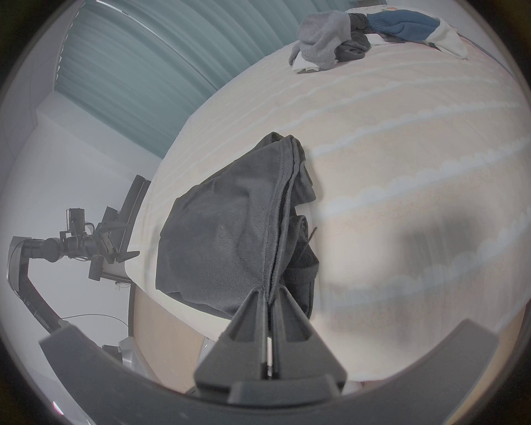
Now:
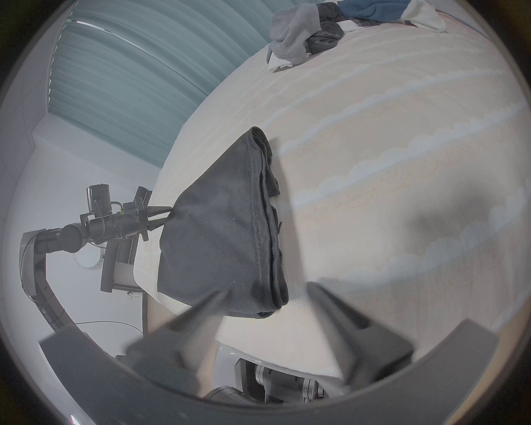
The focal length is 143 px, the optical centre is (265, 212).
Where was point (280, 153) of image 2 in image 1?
[312, 156]
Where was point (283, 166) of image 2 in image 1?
[317, 169]
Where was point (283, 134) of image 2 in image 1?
[314, 137]
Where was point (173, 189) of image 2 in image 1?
[177, 181]
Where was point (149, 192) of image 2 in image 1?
[147, 182]
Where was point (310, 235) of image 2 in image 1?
[350, 244]
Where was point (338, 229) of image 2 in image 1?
[379, 239]
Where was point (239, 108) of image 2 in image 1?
[259, 104]
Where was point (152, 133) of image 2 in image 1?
[156, 122]
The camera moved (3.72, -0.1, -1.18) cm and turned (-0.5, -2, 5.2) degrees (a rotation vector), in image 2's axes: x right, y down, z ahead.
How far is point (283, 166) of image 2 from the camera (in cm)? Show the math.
In image 1: (317, 169)
Lens distortion: small
Without the rotation = (317, 169) rotated by (0.5, 2, -5.2) degrees = (319, 162)
Disparity in x = 319 - 283 = 36 px
Pixels from centre = 319 - 265 = 54 px
Depth = (focal length × move right - pixels from centre × move ahead) / disparity = (143 × 3.72 - 54 × (-1.18)) / 36 = (531.96 - (-63.72)) / 36 = 595.68 / 36 = 16.5 cm
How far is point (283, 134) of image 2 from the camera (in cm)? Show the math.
In image 1: (314, 137)
Lens distortion: too large to triangulate
Estimated depth ≈ 17.5 cm
